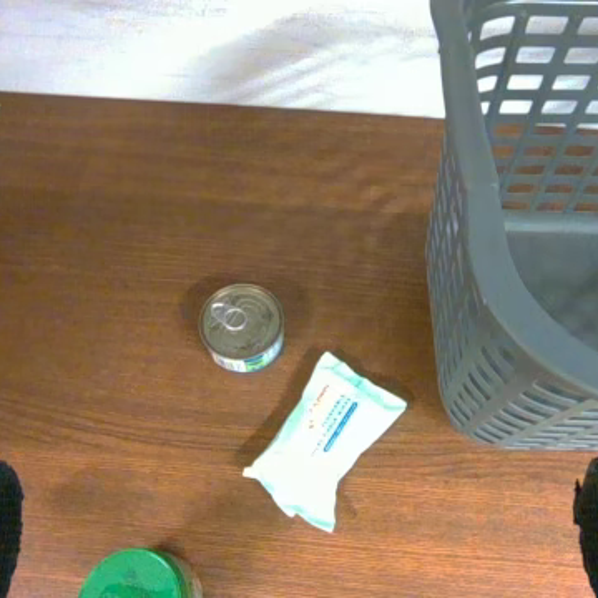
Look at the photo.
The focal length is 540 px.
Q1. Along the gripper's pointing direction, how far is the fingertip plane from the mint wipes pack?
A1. 290 millimetres.

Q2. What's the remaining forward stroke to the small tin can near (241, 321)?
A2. 355 millimetres.

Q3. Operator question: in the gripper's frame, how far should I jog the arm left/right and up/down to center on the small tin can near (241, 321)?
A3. Left by 69 millimetres / down by 158 millimetres.

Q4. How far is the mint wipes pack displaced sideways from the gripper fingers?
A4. Right by 22 millimetres.

